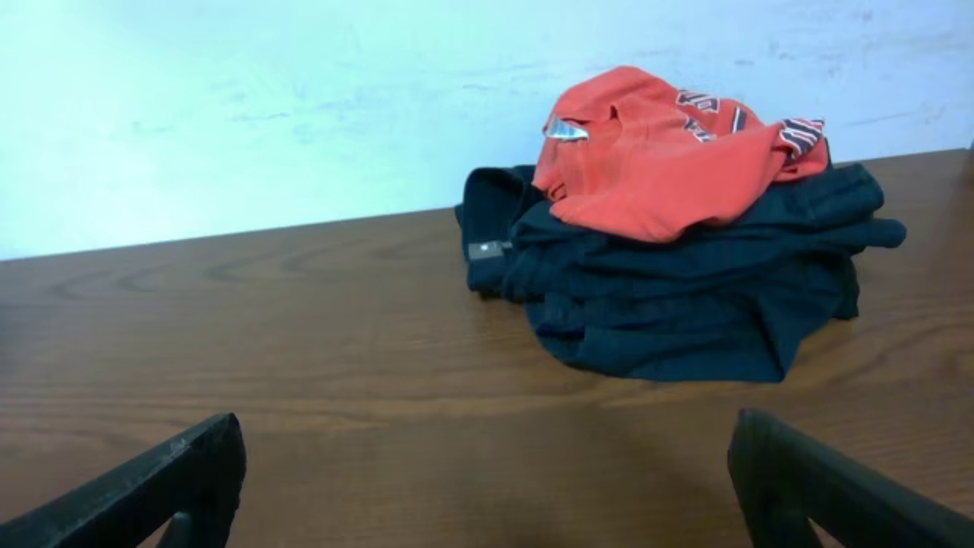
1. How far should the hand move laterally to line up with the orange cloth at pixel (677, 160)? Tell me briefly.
It comes to 5.1 in right.
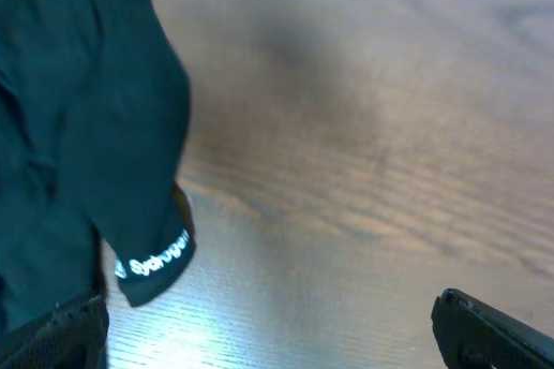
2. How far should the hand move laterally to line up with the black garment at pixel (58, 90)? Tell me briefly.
It comes to 6.4 in left.
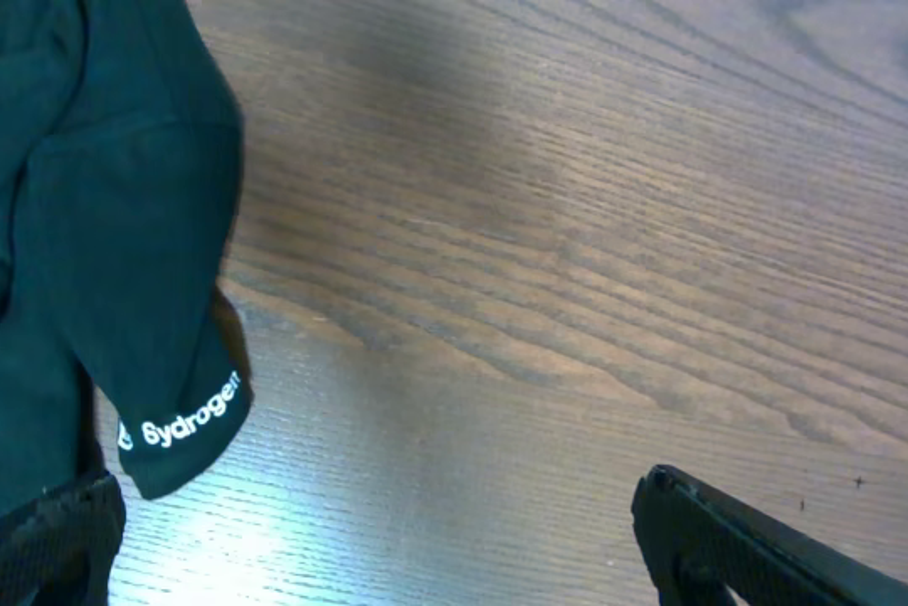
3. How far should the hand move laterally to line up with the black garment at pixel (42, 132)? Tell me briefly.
It comes to 6.0 in left.
